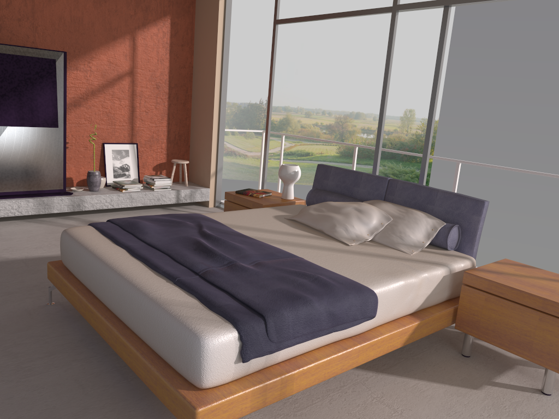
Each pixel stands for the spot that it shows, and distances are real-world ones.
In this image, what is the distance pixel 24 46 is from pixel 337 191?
3.86 metres

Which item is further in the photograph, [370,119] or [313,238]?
[370,119]

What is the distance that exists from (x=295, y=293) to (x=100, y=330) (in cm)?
111

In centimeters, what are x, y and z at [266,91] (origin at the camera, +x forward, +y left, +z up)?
(2285, 63, 558)

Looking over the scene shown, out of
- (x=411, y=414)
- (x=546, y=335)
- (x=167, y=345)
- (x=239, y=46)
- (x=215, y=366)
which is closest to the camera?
(x=215, y=366)

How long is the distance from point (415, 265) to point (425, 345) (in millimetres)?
600

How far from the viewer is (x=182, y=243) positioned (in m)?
2.99

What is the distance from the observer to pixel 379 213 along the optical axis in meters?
3.60

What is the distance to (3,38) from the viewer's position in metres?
5.22

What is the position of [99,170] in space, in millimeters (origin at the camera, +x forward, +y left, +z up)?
(6207, 2306, 500)

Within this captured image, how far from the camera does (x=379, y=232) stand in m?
3.51

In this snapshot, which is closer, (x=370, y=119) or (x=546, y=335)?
(x=546, y=335)

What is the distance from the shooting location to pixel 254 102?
22.9 meters

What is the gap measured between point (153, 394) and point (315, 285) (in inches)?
39.1

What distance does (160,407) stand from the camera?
2.36 m

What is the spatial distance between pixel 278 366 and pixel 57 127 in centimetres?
429

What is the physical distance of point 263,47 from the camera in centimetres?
2242

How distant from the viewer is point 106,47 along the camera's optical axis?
5.94m

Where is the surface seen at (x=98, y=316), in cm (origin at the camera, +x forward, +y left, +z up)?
(261, 98, -58)

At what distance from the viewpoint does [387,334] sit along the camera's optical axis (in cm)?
265

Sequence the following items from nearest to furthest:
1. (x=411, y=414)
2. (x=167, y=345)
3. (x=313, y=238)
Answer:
(x=167, y=345) < (x=411, y=414) < (x=313, y=238)

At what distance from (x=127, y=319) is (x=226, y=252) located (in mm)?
698
